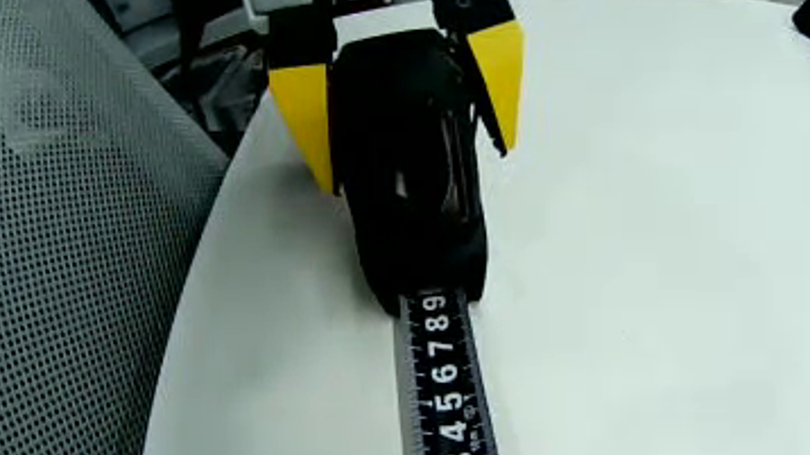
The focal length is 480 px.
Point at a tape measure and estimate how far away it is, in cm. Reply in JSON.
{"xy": [444, 399], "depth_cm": 14.4}
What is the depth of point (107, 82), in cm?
18.8
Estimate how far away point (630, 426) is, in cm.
13.9
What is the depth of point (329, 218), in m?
0.218
